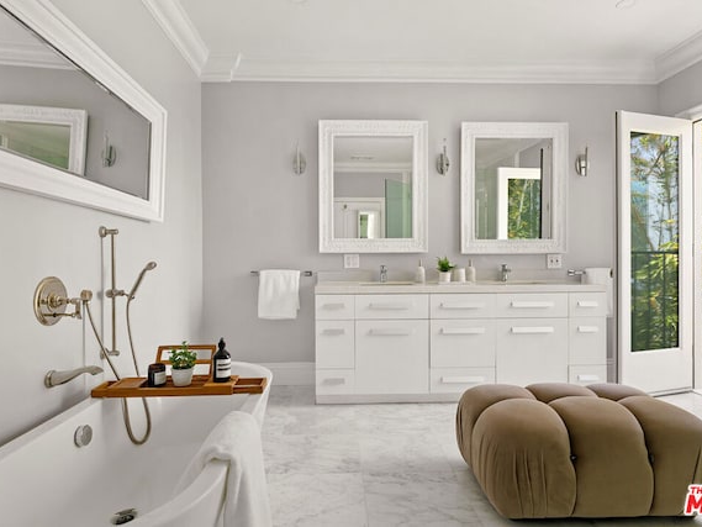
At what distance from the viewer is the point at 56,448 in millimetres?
1555

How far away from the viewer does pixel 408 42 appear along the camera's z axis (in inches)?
140

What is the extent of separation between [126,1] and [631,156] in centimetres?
340

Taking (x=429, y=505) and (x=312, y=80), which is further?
(x=312, y=80)

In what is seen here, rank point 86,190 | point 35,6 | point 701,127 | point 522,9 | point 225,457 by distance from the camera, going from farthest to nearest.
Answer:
1. point 701,127
2. point 522,9
3. point 86,190
4. point 35,6
5. point 225,457

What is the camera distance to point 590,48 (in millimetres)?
3712

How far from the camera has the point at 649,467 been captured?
1825 millimetres

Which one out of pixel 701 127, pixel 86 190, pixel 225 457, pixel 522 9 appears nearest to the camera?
pixel 225 457

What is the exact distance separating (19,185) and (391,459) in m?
2.00

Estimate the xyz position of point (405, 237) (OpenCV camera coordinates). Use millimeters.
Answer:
(431, -206, 3924)

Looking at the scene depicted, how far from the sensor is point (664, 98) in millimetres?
4008

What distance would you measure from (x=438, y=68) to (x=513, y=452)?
10.0 feet

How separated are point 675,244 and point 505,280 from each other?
1274 millimetres

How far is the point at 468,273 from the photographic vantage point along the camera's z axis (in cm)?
389

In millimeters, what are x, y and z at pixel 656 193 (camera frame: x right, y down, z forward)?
(2281, -524, 3690)

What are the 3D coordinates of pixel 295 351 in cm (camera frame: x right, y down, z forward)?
(-45, 70, 396)

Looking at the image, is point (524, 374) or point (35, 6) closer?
point (35, 6)

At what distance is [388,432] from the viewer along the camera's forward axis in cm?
290

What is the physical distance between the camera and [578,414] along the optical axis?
193cm

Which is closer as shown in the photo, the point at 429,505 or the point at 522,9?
the point at 429,505

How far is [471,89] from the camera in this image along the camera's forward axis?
398 cm

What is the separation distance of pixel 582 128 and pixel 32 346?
4037 millimetres

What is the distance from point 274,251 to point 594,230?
8.55 feet
